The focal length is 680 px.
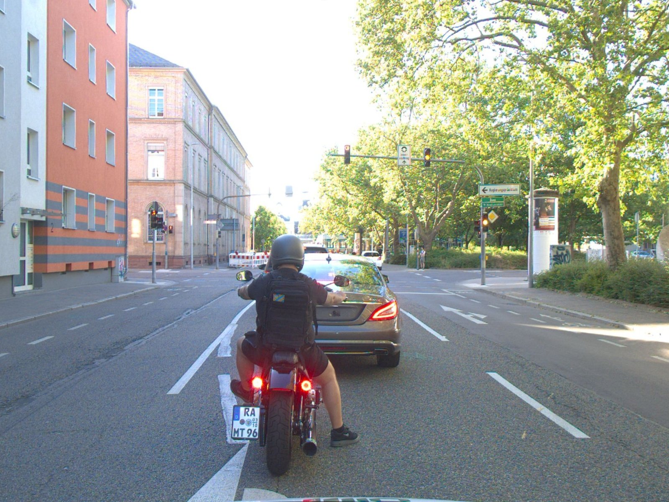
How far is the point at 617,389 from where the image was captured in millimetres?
7755

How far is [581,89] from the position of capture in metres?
17.0

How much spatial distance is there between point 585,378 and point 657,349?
356cm

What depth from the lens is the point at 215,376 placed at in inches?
327

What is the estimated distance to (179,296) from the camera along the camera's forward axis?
22366 mm

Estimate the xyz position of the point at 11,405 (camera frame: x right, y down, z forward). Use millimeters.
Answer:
(-3312, 1508, 6865)

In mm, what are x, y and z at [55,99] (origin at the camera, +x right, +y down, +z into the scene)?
(-9253, -4789, 22162)

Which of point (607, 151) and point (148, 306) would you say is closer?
point (148, 306)

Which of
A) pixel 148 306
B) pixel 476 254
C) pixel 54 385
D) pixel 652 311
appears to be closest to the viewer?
pixel 54 385

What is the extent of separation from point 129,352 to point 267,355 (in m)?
6.05

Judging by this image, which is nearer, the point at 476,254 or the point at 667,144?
the point at 667,144

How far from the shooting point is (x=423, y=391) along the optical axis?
7458 mm

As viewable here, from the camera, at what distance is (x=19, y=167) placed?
19452 mm

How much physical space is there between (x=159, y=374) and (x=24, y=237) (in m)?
14.8

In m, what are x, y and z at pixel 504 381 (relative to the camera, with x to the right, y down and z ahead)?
(2.01, 1.47, 8.02)

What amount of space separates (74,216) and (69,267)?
5.84 feet

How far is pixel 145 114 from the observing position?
47802 millimetres

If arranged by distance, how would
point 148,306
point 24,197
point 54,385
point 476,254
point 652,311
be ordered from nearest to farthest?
point 54,385
point 652,311
point 148,306
point 24,197
point 476,254

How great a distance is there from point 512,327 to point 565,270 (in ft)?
35.3

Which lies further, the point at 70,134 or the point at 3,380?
the point at 70,134

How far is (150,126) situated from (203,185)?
10.5 m

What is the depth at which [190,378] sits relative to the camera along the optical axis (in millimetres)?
8101

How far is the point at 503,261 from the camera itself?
52283 millimetres
